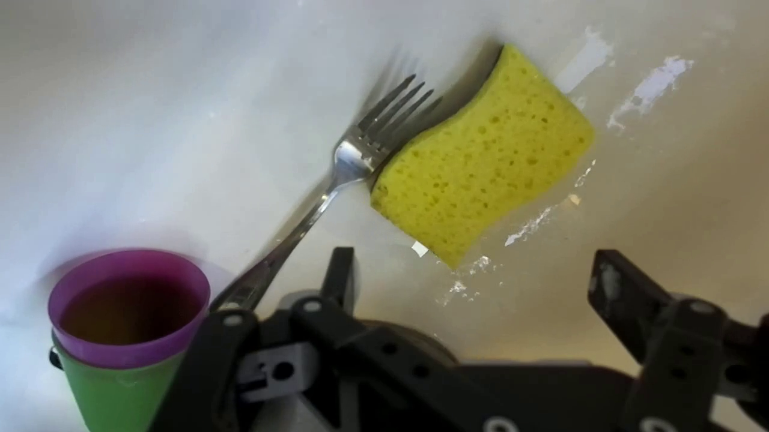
To move the yellow sponge onto the spot of the purple cup by the shortest path, which way does it go in the image, right or left?
(A) right (B) left
B
Sliding the purple cup toward the yellow sponge? Push it left or right, as the camera sees it?
(A) right (B) left
A
In a top-to-bottom list of what's in the photo, would the yellow sponge be placed after the purple cup?
(A) no (B) yes
A
If the gripper ignored the item closer to the image's bottom edge, which of the purple cup or the yellow sponge would it pick?
(A) the yellow sponge (B) the purple cup
A
